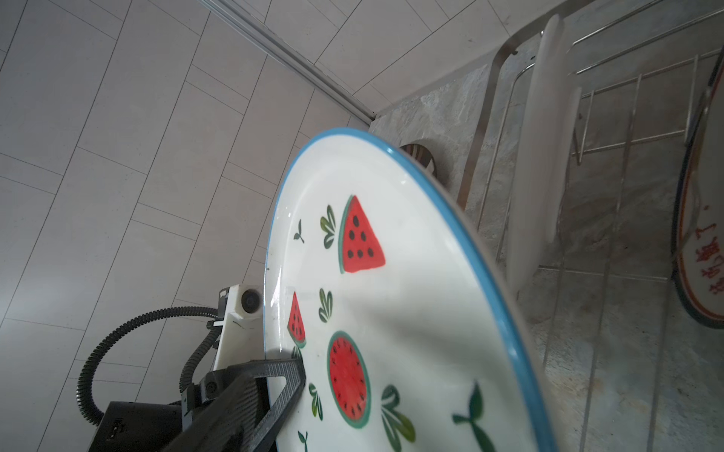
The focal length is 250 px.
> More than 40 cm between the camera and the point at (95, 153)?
yes
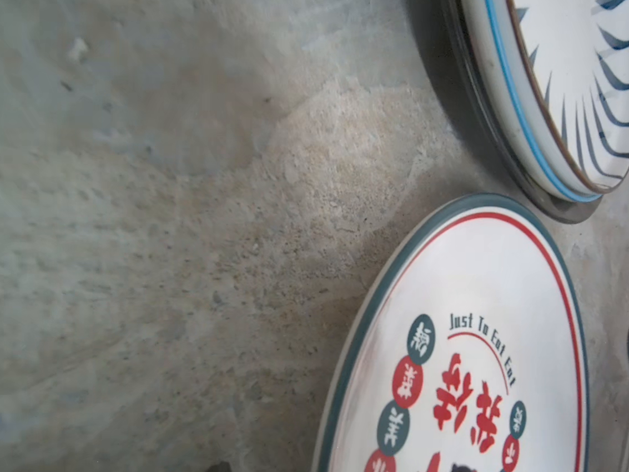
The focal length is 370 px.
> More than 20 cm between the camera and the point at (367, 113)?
no
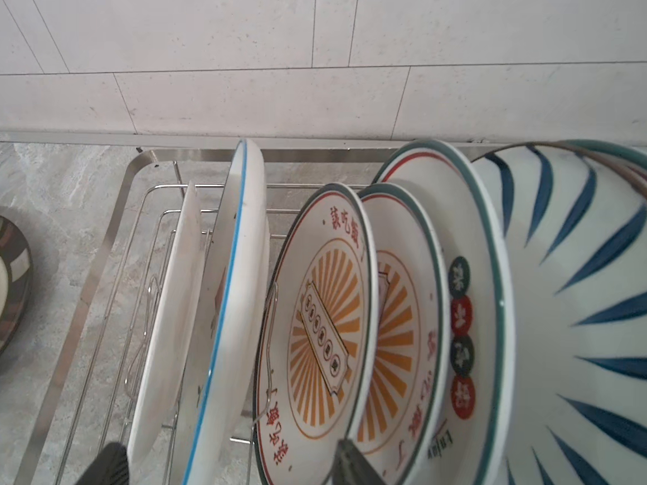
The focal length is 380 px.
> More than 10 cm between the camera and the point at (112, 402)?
yes
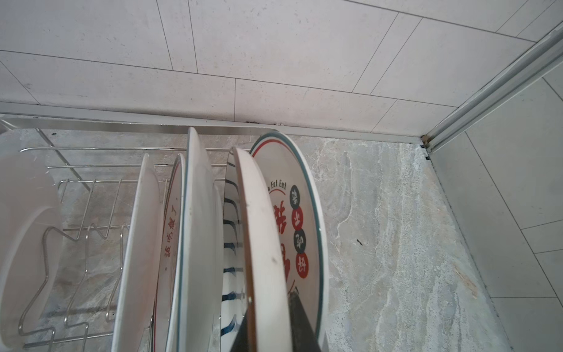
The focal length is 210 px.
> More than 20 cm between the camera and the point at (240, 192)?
no
